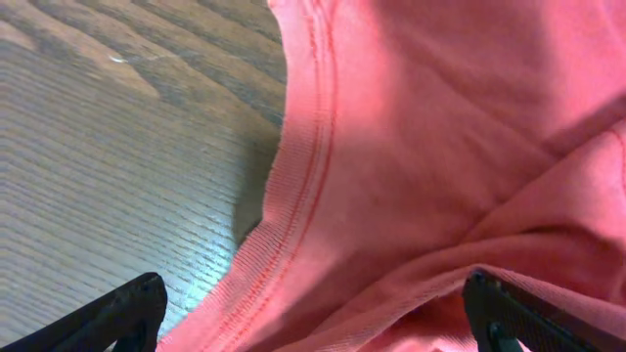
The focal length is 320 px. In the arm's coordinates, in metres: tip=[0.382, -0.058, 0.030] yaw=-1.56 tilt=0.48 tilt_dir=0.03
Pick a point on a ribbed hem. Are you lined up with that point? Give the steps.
Ribbed hem: pixel (294, 197)
Going straight down, the gripper lands at: (313, 258)
Error right in the picture ≈ -0.008 m
Error up in the picture ≈ 0.026 m
Picture right, in the arm's axes = (cos(yaw), sin(yaw)) = (cos(-1.56), sin(-1.56)) = (0.011, -1.000)
Picture up, in the arm's axes = (-sin(yaw), cos(yaw)) = (1.000, 0.011)
Move = error right * picture right + error up * picture up = -0.008 * (0.011, -1.000) + 0.026 * (1.000, 0.011) = (0.026, 0.008) m
Goal = tip + move = (0.382, -0.058) + (0.026, 0.008) = (0.408, -0.050) m
Distance to move = sqrt(0.026^2 + 0.008^2) = 0.027 m
Lined up (within 0.02 m)? 0.027 >= 0.02, so no
